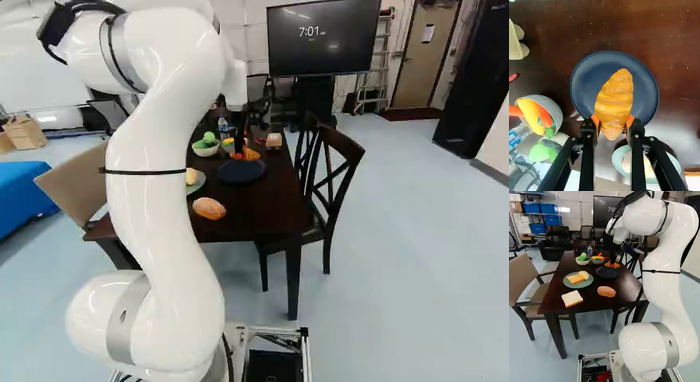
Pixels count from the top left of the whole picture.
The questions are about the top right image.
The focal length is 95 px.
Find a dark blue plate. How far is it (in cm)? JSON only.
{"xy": [645, 93], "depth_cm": 24.5}
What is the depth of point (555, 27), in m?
0.230
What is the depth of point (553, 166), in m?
0.091
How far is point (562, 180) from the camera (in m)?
0.090
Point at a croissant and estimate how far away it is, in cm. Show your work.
Pixel: (615, 96)
Edge pixels: (596, 98), (630, 108)
Size in the image = √((630 - 596)² + (108 - 98)²) = 35 px
Actual size ≈ 5.5 cm
Depth = focal length × actual size / size in the image = 95 × 5.5 / 35 = 14.9 cm
